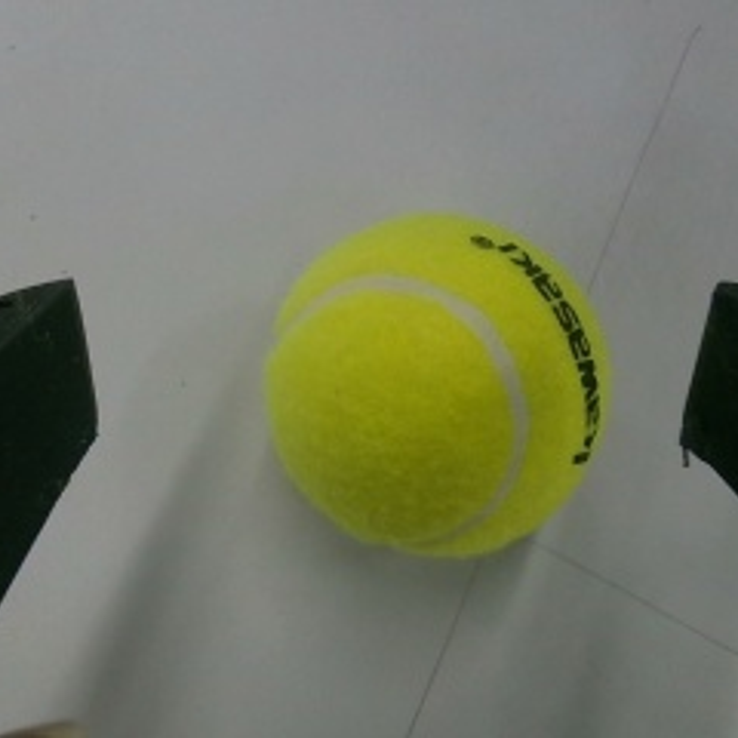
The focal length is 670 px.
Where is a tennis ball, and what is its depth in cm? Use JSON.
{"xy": [441, 361], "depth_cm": 10.5}
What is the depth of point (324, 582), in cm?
15.2
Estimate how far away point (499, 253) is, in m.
0.115
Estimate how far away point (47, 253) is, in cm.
16.7
